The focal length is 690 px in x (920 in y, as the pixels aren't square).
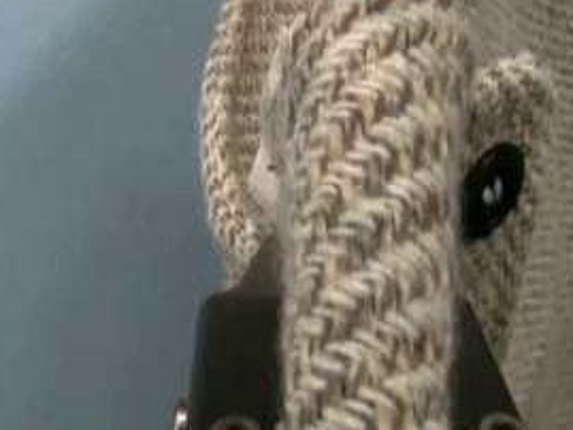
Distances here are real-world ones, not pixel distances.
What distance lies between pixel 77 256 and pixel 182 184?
0.135 metres

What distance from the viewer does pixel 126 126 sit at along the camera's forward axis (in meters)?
0.647

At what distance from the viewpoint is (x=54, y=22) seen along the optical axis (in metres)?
0.608

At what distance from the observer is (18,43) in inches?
23.11

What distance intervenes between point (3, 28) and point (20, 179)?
106 millimetres

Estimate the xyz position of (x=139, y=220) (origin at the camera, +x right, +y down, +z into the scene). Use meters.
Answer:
(-0.144, 0.005, 0.669)

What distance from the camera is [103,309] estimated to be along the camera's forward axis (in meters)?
0.638

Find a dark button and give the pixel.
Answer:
[495, 188]

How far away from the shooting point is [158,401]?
2.286ft

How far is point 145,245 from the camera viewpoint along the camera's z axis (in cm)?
67.6

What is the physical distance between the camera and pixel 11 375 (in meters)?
0.561

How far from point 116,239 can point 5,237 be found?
0.116m

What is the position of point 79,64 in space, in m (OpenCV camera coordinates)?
(-0.183, -0.098, 0.610)

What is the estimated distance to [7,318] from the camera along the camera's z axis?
0.555m
